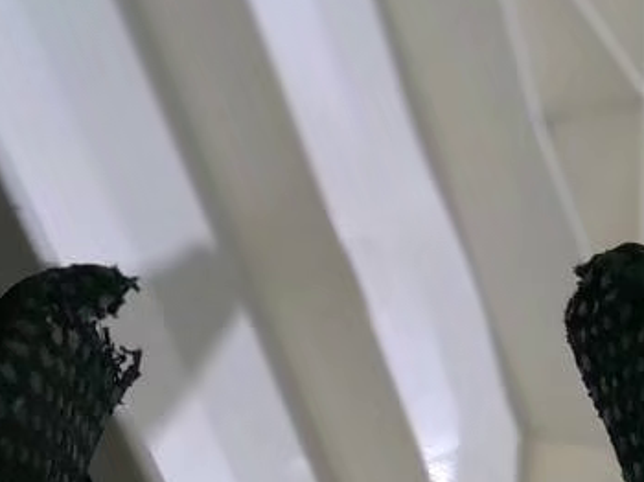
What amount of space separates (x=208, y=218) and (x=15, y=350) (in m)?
0.075

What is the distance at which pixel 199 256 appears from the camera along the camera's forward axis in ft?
0.466

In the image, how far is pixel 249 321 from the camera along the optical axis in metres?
0.146

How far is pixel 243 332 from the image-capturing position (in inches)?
5.70

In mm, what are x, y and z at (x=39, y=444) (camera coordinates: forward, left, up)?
(72, 29, -21)

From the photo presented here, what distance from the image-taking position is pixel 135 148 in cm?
13.8

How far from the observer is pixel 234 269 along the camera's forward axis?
0.146m

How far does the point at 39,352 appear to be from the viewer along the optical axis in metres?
0.076

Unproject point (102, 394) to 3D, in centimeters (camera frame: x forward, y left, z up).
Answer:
(8.9, 2.7, -1.9)

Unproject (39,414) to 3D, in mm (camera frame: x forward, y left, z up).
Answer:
(73, 29, -18)

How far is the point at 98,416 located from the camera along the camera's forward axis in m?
0.089

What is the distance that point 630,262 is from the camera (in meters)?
0.091

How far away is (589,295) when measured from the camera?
0.095m
